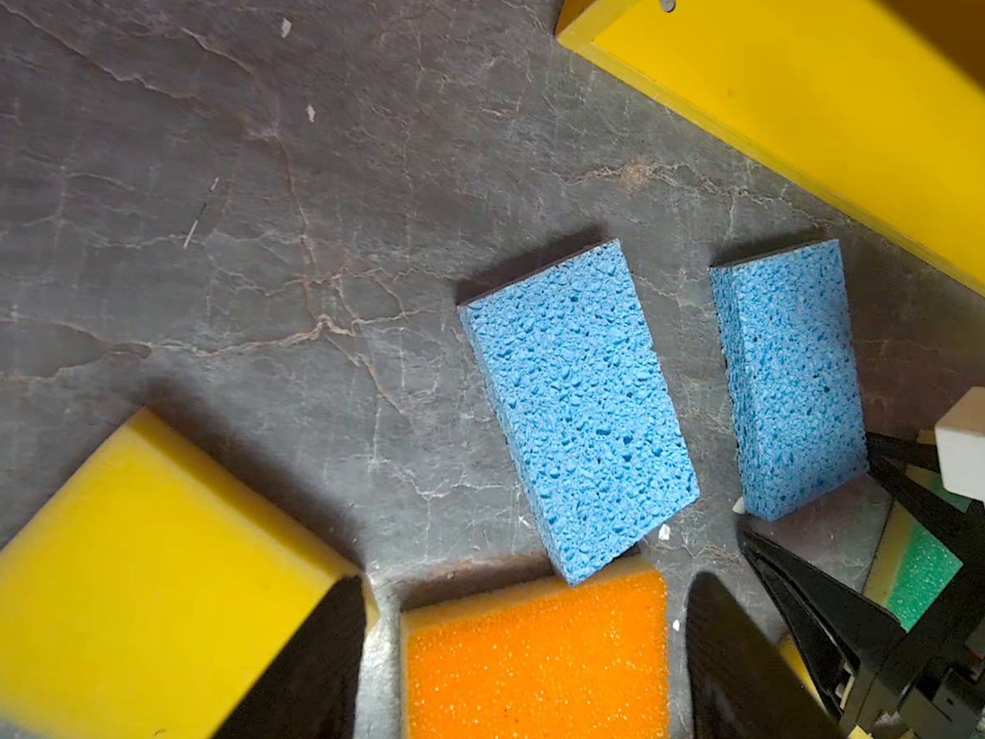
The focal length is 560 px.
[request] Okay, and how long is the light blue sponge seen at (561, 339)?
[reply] That's around 0.120 m.
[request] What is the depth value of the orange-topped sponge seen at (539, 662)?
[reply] That's 0.222 m.
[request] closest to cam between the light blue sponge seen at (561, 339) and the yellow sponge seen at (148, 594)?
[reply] The yellow sponge is in front.
